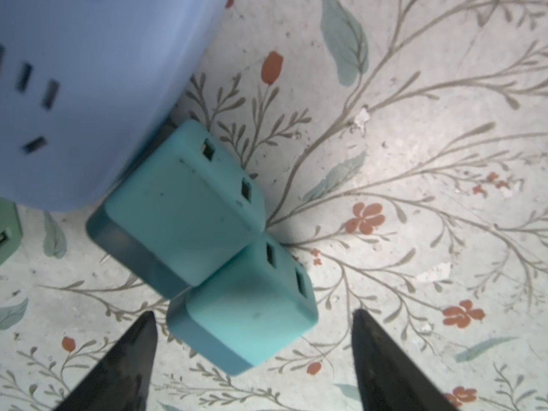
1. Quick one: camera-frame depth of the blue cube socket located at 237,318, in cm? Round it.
about 10 centimeters
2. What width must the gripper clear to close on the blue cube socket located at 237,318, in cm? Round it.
about 5 centimeters
